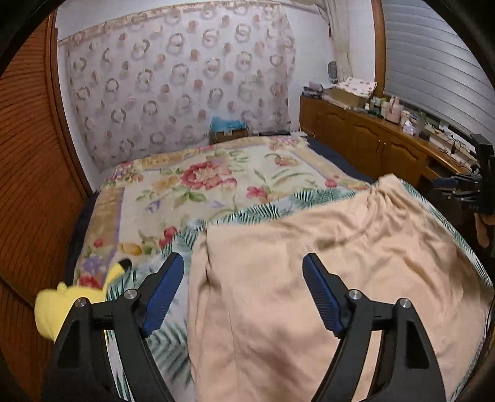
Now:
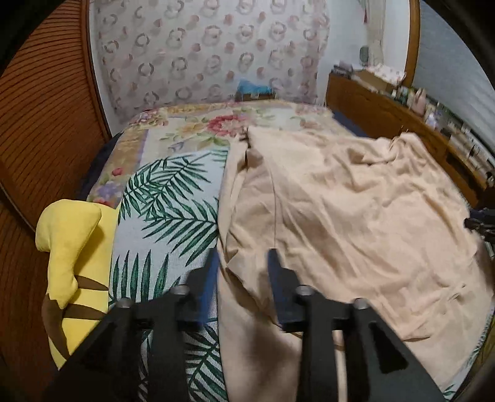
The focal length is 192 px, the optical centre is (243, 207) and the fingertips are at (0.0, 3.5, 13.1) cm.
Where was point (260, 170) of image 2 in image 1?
[219, 299]
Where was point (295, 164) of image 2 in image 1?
[256, 281]
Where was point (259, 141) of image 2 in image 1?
[217, 258]
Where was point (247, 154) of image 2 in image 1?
[208, 272]
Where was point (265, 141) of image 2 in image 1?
[223, 256]
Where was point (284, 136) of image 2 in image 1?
[246, 240]
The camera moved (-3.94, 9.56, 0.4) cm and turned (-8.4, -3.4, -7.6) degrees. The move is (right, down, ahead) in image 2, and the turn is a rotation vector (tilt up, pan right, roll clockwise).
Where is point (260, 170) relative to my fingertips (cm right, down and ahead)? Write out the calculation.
Match in image 1: (219, 299)
Lens distortion: too large to triangulate
Depth ≈ 18.2 cm
Right of the camera = (x − centre x) × depth ÷ focal length = (260 − 243) × 18.2 ÷ 192 = 1.6 cm
Down from the camera = (y − centre y) × depth ÷ focal length = (170 − 207) × 18.2 ÷ 192 = -3.5 cm
From the fingertips = (right, down, depth) − fingertips = (1.6, -3.5, 18.2) − (0.0, 3.5, 13.1) = (1.6, -7.0, 5.1) cm
Would the fingertips close on that exact spot? no
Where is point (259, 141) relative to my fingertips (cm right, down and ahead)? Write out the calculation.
Match in image 1: (217, 258)
Lens distortion: small
Corrected for the turn = (217, 258) rotated by (8.4, 3.4, 7.6) degrees = (225, 226)
Shift in y = 226 − 141 = 85 px
Pixels from centre = 226 − 207 = 19 px
Depth = (focal length × move down − pixels from centre × move ahead) ÷ shift = (192 × 9.56 − 19 × 0.4) ÷ 85 = (1835.52 − 7.6) ÷ 85 = 1827.92 ÷ 85 = 21.5 cm
Right of the camera ≈ 1.9 cm
Down from the camera ≈ -7.7 cm
From the fingertips = (right, down, depth) − fingertips = (1.9, -7.7, 21.5) − (0.0, 3.5, 13.1) = (1.9, -11.2, 8.4) cm
Would the fingertips close on that exact spot? no
